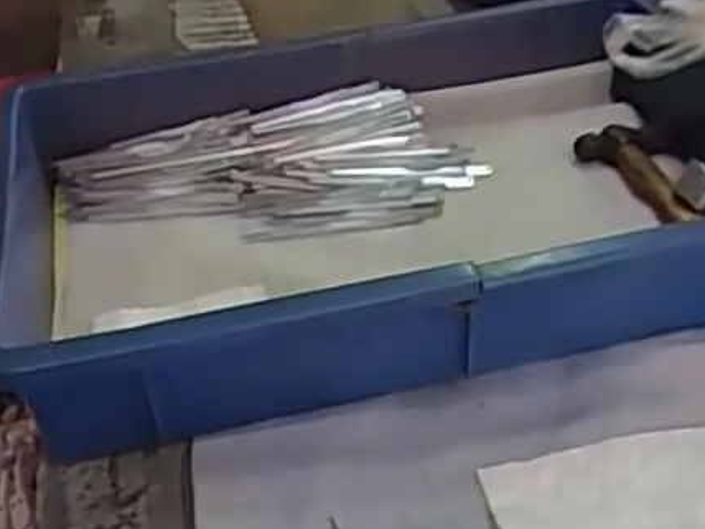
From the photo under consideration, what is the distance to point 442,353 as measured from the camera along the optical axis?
0.44m

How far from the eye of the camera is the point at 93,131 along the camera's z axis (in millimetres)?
633

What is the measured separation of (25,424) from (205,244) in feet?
0.52

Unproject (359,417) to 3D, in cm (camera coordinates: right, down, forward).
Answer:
(0.3, 7.2, 44.5)

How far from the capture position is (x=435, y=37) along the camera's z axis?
64.8 cm

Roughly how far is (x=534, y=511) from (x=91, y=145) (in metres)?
0.39

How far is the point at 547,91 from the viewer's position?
67.3 centimetres

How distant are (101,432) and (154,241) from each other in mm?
184

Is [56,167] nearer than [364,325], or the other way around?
[364,325]

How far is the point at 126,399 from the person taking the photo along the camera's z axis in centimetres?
40.8

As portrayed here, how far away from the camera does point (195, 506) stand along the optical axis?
404 mm

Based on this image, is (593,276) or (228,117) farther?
(228,117)

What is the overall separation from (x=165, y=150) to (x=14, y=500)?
0.770 feet

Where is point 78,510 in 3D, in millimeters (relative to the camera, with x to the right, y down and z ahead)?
(-122, 109, 420)

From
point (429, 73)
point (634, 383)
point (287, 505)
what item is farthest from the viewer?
point (429, 73)

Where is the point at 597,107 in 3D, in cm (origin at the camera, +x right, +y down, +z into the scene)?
(16.7, -10.7, 66.6)

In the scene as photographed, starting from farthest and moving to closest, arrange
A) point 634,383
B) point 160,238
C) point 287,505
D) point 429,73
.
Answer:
point 429,73, point 160,238, point 634,383, point 287,505

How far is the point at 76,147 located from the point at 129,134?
3.5cm

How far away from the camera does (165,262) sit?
0.57m

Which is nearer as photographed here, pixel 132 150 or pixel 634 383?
pixel 634 383

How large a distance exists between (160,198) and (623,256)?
11.77 inches

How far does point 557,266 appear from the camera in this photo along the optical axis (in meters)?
0.42

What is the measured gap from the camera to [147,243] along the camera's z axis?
0.59m
